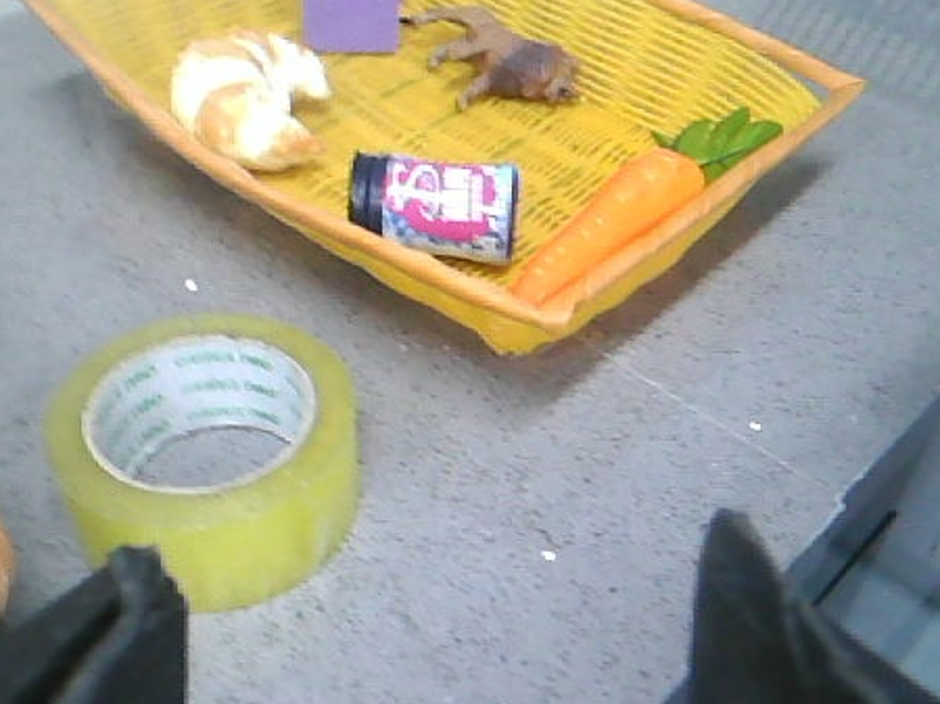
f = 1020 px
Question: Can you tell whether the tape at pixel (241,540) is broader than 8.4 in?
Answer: No.

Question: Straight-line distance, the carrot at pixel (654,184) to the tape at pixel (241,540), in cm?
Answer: About 27.1 cm apart.

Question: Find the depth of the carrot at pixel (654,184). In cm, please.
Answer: The carrot at pixel (654,184) sits about 49.6 cm away.

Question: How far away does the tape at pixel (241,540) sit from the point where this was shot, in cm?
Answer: Roughly 34.7 cm from the viewpoint.

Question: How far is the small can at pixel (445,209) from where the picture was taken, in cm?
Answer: It's about 47.6 cm away.

